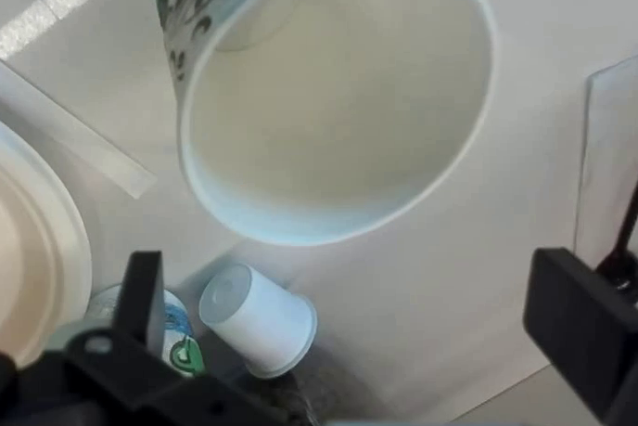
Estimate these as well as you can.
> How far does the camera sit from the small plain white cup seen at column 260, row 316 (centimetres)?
It's 34.7 cm away.
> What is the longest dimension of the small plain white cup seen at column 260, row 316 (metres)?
That's around 0.062 m.
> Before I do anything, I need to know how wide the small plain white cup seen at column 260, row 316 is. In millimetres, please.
roughly 42 mm
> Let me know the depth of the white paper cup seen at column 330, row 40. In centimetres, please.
26.3 cm or so.
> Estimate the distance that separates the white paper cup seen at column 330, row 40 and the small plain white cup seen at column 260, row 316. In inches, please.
Looks like 5.9 in.
